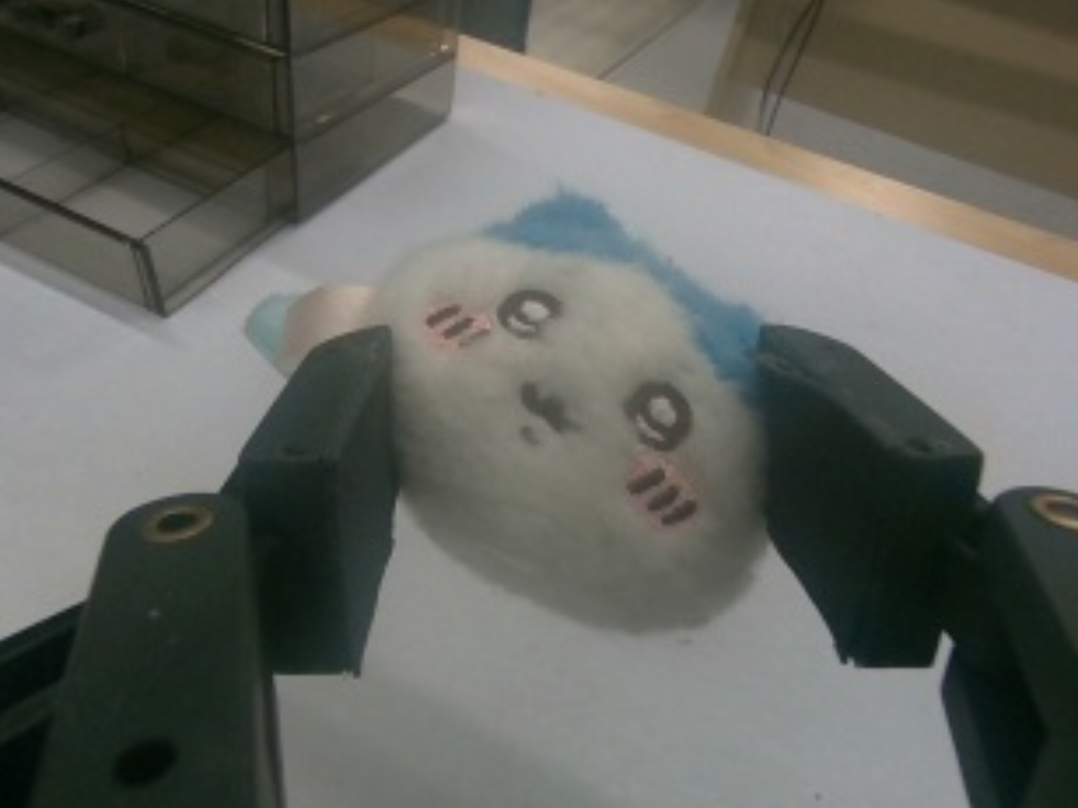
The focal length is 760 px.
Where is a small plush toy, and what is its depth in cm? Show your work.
Position in the image: (579, 435)
Opposite edges: (386, 279), (762, 548)
Size in the image = √((762 - 386)² + (548 - 279)²) = 462 px
Physical size ≈ 6.0 cm
Depth = focal length × physical size / size in the image = 760 × 6.0 / 462 = 9.9 cm
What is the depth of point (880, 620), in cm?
7.8
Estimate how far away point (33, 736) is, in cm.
6.1
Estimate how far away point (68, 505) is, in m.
0.203
